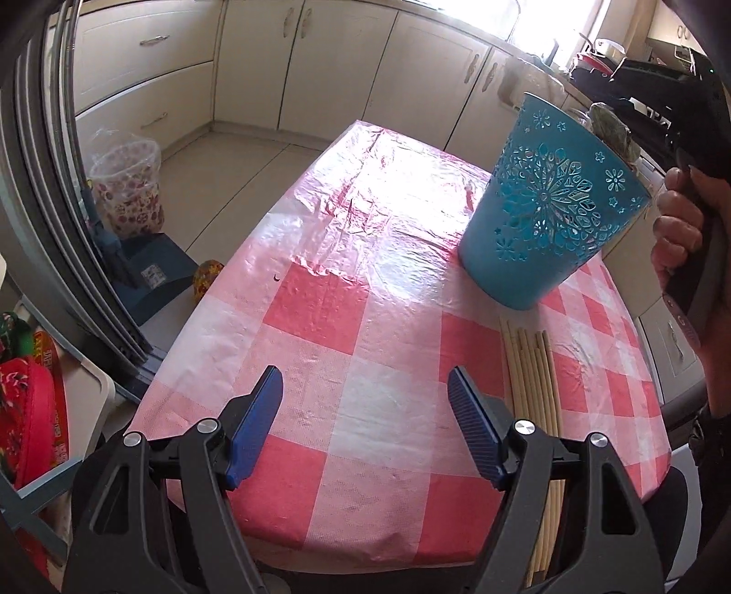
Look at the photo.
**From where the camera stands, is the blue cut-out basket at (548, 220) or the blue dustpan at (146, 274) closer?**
The blue cut-out basket.

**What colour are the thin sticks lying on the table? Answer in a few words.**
Light brown or tan

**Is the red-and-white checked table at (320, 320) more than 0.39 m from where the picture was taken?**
Nope.

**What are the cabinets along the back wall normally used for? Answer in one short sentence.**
They are used for storing household items such as dishes and food.

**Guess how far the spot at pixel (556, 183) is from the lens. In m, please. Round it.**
0.14 m.

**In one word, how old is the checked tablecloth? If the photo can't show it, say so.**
Unknown

